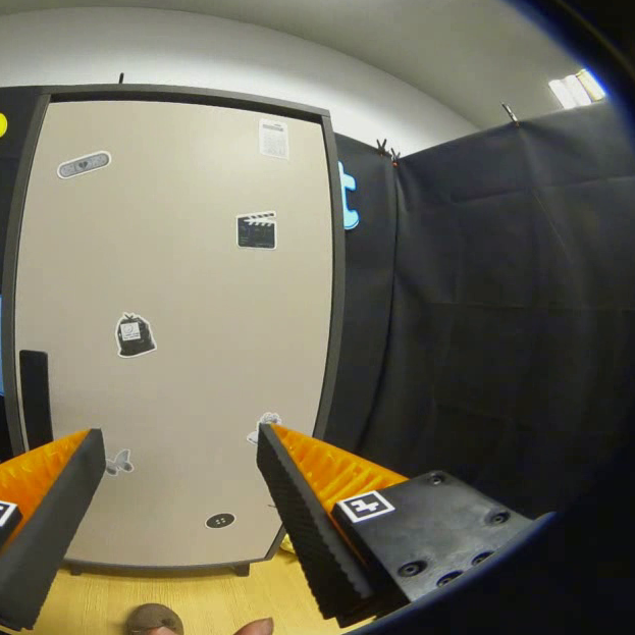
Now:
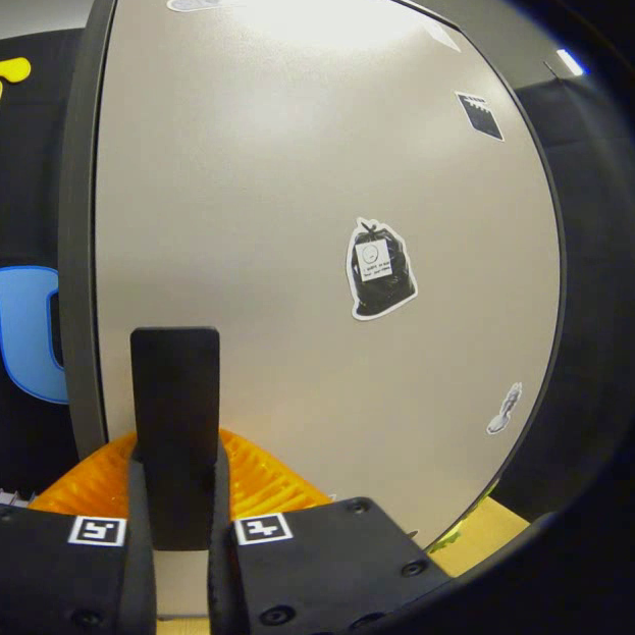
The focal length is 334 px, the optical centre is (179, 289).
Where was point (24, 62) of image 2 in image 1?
[2, 119]
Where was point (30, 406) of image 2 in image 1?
out of view
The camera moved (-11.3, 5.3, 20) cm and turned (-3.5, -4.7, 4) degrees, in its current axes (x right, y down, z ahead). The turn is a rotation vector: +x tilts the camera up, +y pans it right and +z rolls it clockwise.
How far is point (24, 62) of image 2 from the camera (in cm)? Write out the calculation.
Same point in image 1: (2, 119)
Lens distortion: too large to triangulate
Estimated depth: about 61.8 cm
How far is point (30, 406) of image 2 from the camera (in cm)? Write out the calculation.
Same point in image 1: out of view, so can't triangulate
Estimated depth: about 61.8 cm
